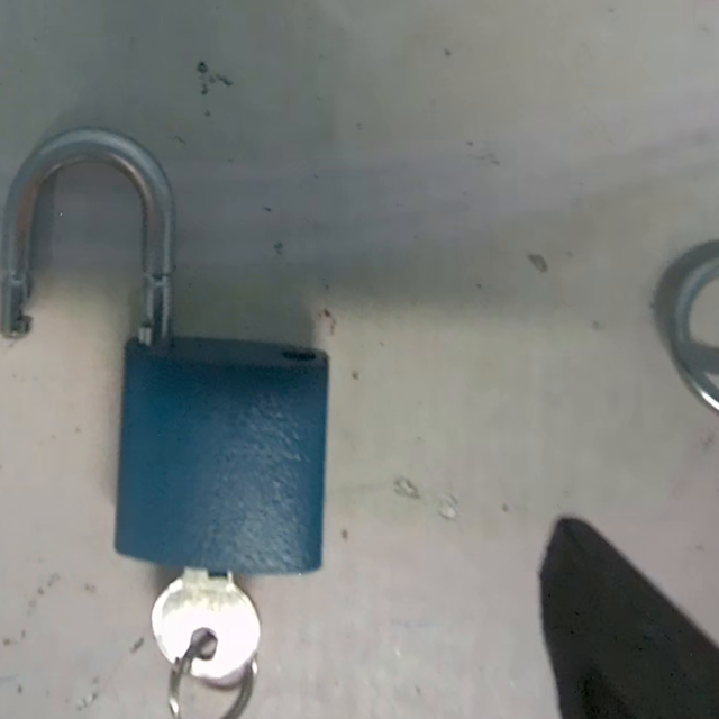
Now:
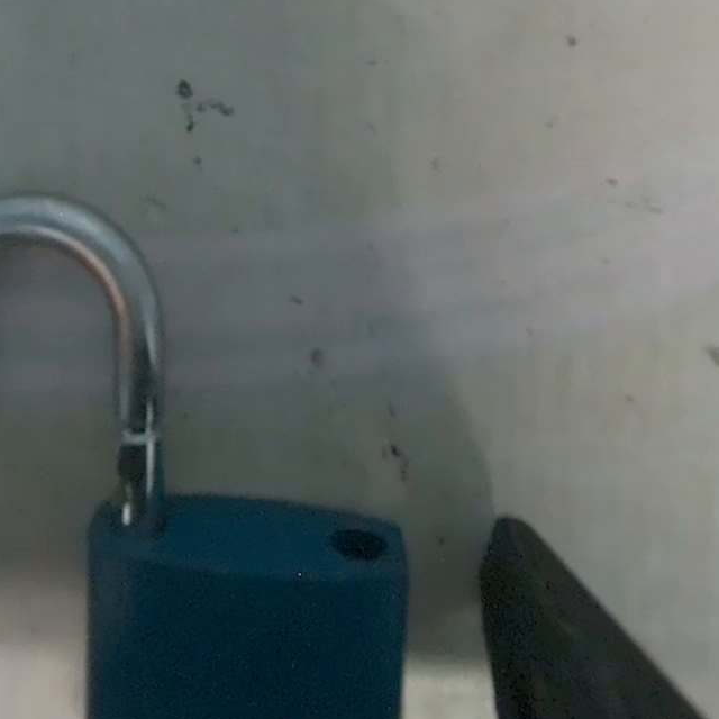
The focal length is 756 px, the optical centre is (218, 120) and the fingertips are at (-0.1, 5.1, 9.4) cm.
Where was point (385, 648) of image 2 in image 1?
[314, 421]
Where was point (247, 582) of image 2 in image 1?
[228, 373]
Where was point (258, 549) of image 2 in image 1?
[236, 360]
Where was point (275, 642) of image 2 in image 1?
[244, 412]
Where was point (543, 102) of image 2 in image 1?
[428, 89]
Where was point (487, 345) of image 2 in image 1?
[388, 245]
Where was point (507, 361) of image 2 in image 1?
[401, 256]
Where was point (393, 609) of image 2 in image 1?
[319, 392]
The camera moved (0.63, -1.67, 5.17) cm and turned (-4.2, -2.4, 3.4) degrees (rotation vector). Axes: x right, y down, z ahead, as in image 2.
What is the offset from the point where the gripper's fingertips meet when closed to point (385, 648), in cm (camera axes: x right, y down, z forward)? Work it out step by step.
In image 1: (314, 421)
Lens distortion: small
With the camera's turn undone = (314, 421) rotated by (4.2, 2.4, -3.4) degrees = (359, 353)
Shift in y = 353 - 648 = -295 px
Pixels from centre = 353 - 120 = 233 px
Depth = (focal length * move down - pixels from centre * move ahead) / shift = (756 * (-1.67) - 233 * 5.17) / (-295) = (-1262.52 - 1204.61) / (-295) = -2467.13 / (-295) = 8.4 cm
Right of the camera: about 1.9 cm
Down from the camera: about 5.4 cm
Offset = (right, down, depth) - fingertips = (1.9, 5.4, 8.4) - (-0.1, 5.1, 9.4) = (2.0, 0.3, -1.0) cm
Is that point where the fingertips would close? yes
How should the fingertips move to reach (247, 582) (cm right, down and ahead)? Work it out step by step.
In image 1: (228, 373)
Lens distortion: small
With the camera's turn undone = (228, 373) rotated by (4.2, 2.4, -3.4) degrees = (272, 311)
Shift in y = 311 - 582 = -271 px
Pixels from centre = 311 - 120 = 191 px
Depth = (focal length * move down - pixels from centre * move ahead) / shift = (756 * (-1.67) - 191 * 5.17) / (-271) = (-1262.52 - 987.47) / (-271) = -2249.99 / (-271) = 8.3 cm
Right of the camera: about 0.3 cm
Down from the camera: about 4.7 cm
Offset = (right, down, depth) - fingertips = (0.3, 4.7, 8.3) - (-0.1, 5.1, 9.4) = (0.4, -0.4, -1.1) cm
Is that point where the fingertips would close? yes
